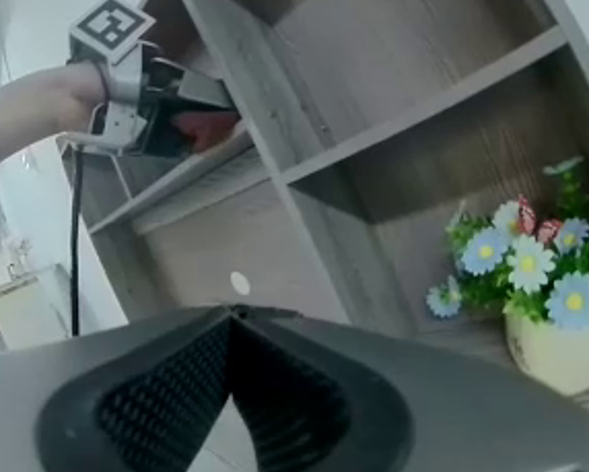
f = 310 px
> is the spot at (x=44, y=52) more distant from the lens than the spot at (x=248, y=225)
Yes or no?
Yes.
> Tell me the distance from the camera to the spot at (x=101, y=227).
Looks like 64.2 centimeters.
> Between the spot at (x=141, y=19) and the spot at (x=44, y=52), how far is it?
About 111.8 centimeters.
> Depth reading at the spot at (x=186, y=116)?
Its depth is about 28.9 centimeters.
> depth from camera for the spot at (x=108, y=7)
Roughly 21.1 centimeters.
